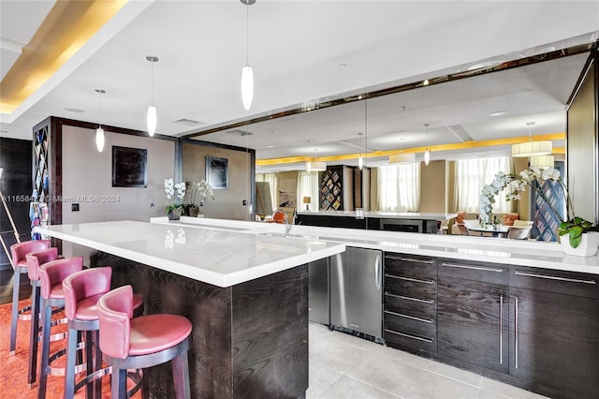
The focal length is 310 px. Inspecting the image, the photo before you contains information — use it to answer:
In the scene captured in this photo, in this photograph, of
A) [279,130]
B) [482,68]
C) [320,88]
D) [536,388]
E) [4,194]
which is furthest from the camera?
[4,194]

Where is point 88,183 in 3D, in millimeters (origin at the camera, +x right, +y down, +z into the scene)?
(-3178, -247, 4656)

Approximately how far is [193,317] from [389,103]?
9.09ft

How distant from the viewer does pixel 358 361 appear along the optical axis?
2.47 meters

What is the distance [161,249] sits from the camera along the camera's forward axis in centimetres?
175

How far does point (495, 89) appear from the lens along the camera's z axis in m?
2.73

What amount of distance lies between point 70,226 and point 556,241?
4348mm

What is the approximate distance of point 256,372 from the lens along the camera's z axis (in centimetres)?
154

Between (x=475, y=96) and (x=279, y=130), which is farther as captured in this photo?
(x=279, y=130)

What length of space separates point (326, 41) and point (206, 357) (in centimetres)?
215

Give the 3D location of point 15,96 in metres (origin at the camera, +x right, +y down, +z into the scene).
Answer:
(-3.85, -1.40, 4.19)

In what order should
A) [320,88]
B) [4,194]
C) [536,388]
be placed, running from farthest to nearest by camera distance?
[4,194] > [320,88] > [536,388]

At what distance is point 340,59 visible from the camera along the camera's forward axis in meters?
2.54

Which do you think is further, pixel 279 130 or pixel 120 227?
pixel 279 130

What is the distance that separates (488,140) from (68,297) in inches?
122

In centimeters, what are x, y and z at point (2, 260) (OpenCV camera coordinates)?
(-539, 111, 561)

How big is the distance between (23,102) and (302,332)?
15.4ft

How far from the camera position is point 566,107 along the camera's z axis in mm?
2350

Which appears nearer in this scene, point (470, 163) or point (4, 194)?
point (470, 163)

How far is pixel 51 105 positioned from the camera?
377 centimetres

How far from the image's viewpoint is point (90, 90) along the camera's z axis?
3.25 metres

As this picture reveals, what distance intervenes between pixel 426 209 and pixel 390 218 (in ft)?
1.23

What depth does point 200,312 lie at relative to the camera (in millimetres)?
1577
